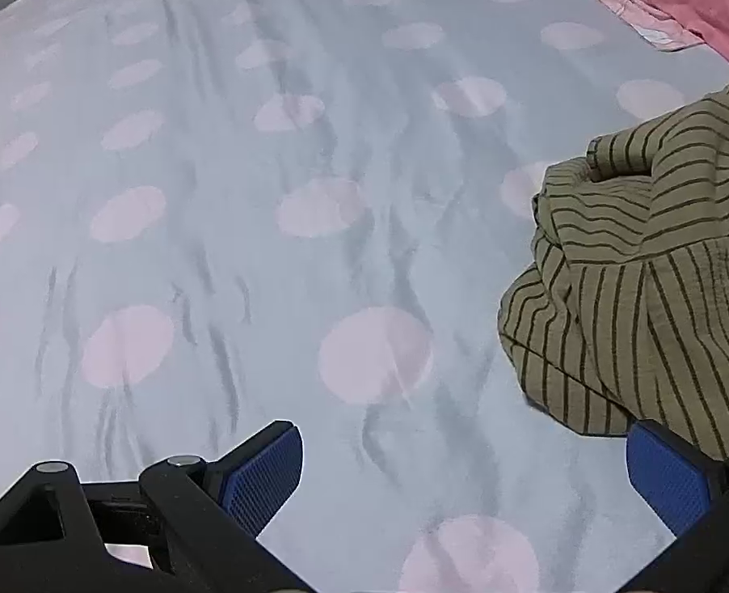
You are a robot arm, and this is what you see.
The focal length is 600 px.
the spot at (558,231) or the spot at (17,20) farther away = The spot at (17,20)
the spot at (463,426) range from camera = 29.8 centimeters
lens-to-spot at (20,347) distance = 36.2 centimeters
